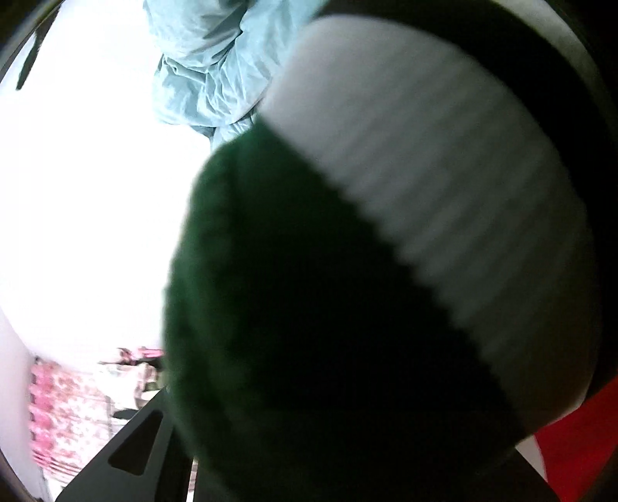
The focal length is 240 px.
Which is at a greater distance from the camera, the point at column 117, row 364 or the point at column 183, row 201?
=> point at column 117, row 364
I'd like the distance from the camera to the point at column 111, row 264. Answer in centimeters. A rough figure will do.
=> 105
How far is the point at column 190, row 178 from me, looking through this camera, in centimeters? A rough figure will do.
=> 100
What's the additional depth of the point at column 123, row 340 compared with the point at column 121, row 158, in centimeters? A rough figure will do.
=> 65
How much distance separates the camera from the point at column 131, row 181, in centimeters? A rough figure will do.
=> 86
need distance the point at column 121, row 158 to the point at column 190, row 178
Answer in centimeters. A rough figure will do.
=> 38
